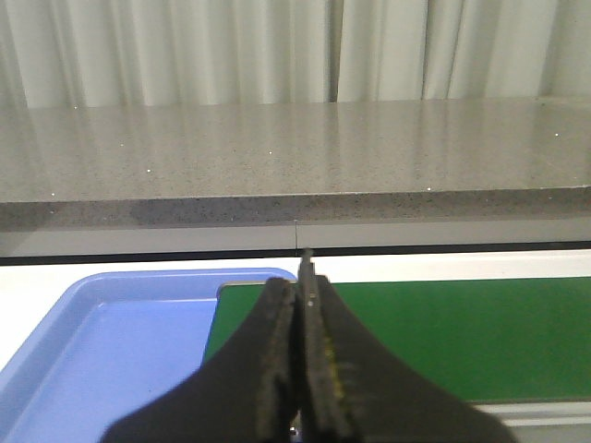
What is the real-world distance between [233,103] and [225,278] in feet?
2.354

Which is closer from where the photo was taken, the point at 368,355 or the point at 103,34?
the point at 368,355

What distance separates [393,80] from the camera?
1144 mm

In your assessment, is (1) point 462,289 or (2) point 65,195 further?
(2) point 65,195

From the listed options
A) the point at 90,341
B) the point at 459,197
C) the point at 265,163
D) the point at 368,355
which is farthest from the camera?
the point at 265,163

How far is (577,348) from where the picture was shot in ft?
1.167

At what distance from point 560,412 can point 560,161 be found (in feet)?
1.403

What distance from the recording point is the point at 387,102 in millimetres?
1106

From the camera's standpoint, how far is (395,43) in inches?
43.54

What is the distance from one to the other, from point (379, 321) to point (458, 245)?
27.5 cm

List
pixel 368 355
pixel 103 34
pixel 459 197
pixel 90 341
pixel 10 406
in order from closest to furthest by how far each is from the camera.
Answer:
pixel 368 355, pixel 10 406, pixel 90 341, pixel 459 197, pixel 103 34

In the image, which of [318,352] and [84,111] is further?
[84,111]

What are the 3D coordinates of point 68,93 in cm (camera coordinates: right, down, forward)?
(-56.1, -26.5, 112.5)

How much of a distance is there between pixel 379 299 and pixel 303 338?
34.7cm

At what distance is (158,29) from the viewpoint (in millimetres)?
1068

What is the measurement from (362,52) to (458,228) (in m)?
0.649

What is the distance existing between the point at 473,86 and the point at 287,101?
47.9 cm

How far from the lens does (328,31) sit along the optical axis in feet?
3.569

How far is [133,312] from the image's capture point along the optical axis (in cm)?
52.1

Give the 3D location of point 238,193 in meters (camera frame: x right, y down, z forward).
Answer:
(-0.077, -0.010, 0.604)

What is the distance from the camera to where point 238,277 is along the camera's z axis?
1.760 feet

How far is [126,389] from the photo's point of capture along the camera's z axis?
0.414m

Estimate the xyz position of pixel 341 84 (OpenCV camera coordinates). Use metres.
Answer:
(0.114, -0.295, 1.146)
